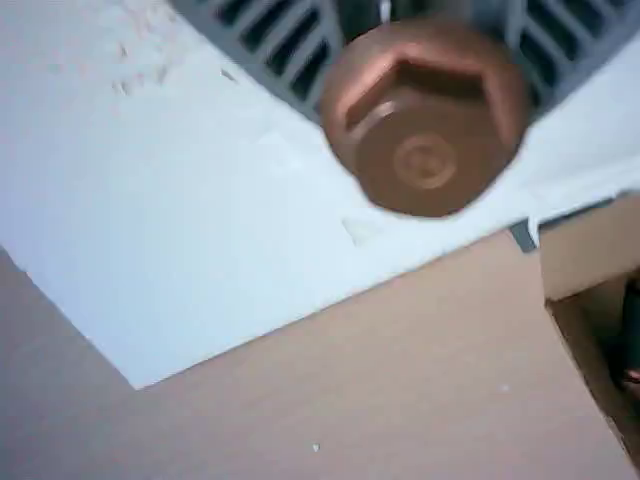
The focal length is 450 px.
(1) Camera distance of the point at (255, 422)? Use centimetres. Just the number.
Solution: 28.0
